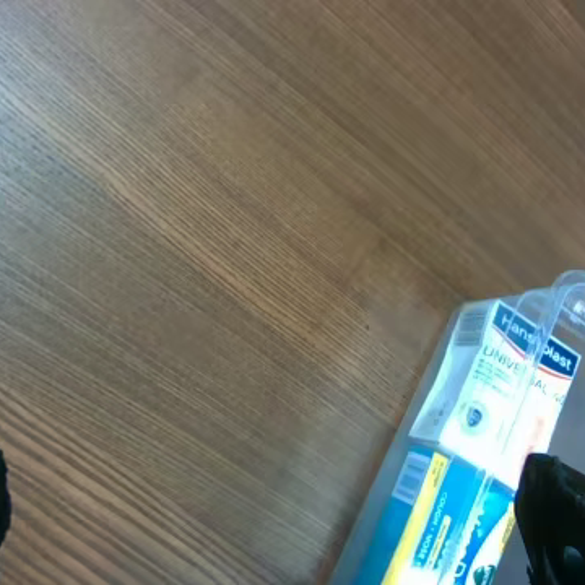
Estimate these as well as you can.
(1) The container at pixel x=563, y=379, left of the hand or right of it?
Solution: right
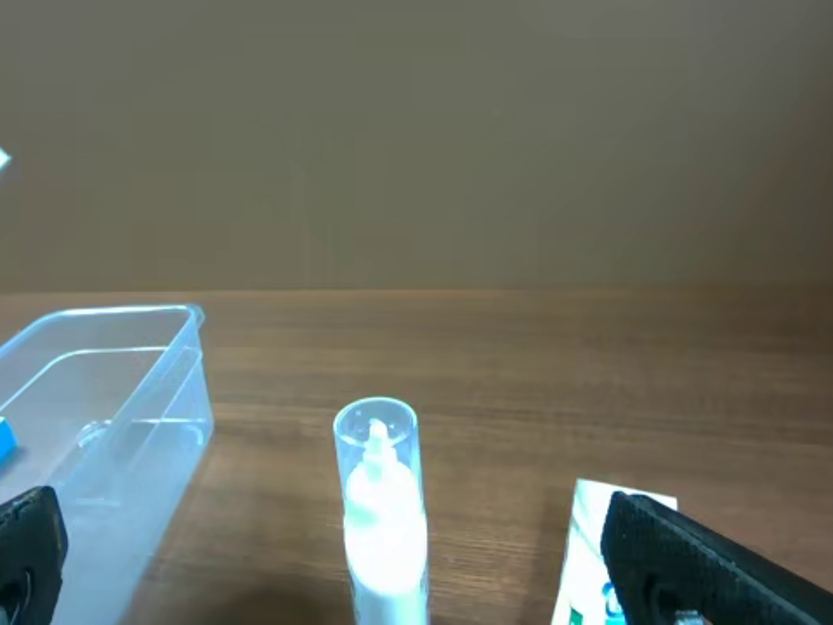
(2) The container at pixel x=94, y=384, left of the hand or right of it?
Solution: left
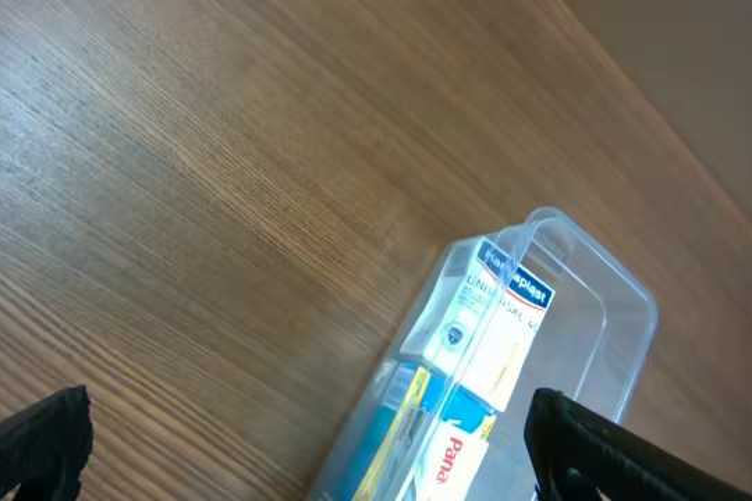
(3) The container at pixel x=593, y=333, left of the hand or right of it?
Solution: right
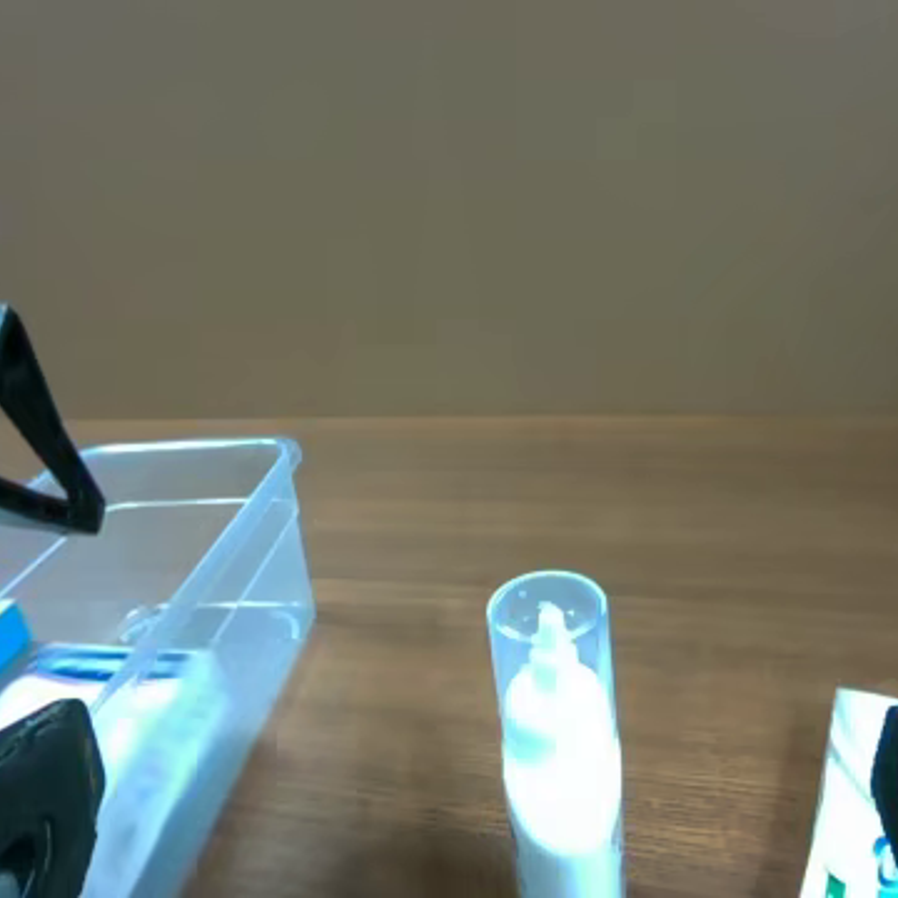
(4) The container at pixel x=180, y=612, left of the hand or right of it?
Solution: left
